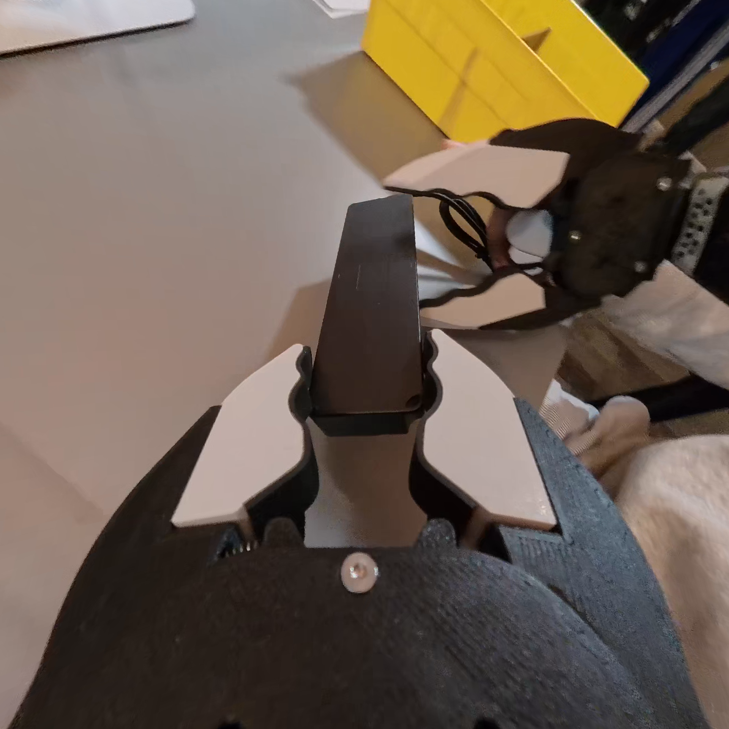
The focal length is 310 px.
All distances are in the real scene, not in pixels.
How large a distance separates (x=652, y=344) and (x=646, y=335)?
0.65 inches

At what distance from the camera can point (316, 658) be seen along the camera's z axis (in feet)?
0.14

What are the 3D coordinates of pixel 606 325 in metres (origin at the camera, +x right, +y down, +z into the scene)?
(1.227, -0.197, 1.551)

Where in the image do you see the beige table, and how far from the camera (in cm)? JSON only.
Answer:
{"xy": [158, 197], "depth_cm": 21.9}

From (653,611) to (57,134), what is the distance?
0.36 metres

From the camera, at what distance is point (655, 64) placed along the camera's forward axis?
1258mm

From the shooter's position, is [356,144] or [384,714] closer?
[384,714]

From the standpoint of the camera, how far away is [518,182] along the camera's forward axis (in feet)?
0.53

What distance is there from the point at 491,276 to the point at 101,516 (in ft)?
0.83

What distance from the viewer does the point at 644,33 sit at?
1296 millimetres

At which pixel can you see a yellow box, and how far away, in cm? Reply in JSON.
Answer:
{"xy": [493, 67], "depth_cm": 29.3}

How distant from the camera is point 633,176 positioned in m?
0.15

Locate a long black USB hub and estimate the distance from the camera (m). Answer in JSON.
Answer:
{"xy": [374, 292], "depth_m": 0.153}

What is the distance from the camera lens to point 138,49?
10.08 inches

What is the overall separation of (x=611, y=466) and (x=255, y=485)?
0.38m

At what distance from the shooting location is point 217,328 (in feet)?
0.66

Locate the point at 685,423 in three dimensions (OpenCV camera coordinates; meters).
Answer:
(1.475, 0.273, 1.407)

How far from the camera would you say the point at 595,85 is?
0.39 metres

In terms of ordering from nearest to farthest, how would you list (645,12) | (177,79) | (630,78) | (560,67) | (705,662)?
(705,662) < (177,79) < (630,78) < (560,67) < (645,12)

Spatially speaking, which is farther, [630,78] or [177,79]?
[630,78]
